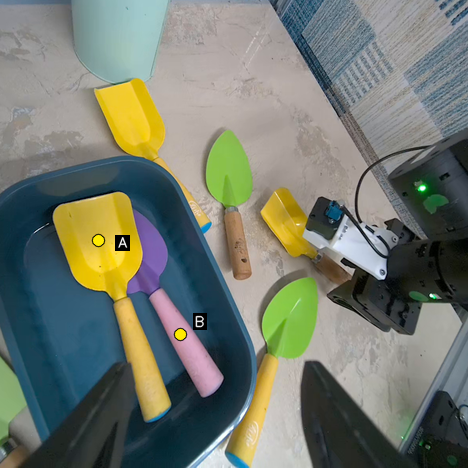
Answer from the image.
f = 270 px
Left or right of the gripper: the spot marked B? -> Left
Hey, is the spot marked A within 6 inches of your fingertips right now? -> No
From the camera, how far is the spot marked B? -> 10.0 inches
